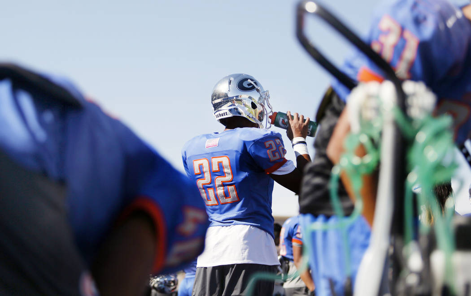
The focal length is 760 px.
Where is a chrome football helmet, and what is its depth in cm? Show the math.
Pixel: (241, 99)
Edge pixels: (212, 89), (272, 111)
Size in the image = sqrt((272 - 212)^2 + (111 - 89)^2) = 64 px
Actual size: about 32.1 cm
Depth = focal length * actual size / size in the image = 760 * 32.1 / 64 = 381.2 cm
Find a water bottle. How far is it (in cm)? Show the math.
Pixel: (284, 123)
Edge pixels: (268, 116), (316, 130)
Size in the image = sqrt((316 - 268)^2 + (130 - 116)^2) = 50 px
Actual size: about 26.5 cm
Depth = focal length * actual size / size in the image = 760 * 26.5 / 50 = 402.8 cm
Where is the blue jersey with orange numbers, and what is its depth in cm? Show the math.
Pixel: (235, 174)
Edge pixels: (221, 133), (271, 235)
Size in the image = sqrt((271 - 221)^2 + (235 - 133)^2) = 114 px
Actual size: about 51.1 cm
Depth = focal length * actual size / size in the image = 760 * 51.1 / 114 = 340.7 cm
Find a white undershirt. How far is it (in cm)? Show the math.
Pixel: (237, 246)
Edge pixels: (205, 247), (274, 246)
Size in the image = sqrt((274 - 205)^2 + (247 - 246)^2) = 69 px
Actual size: about 30.8 cm
Depth = focal length * actual size / size in the image = 760 * 30.8 / 69 = 339.2 cm
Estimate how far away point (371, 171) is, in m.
1.978
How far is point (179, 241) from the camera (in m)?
2.043
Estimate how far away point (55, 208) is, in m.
1.841
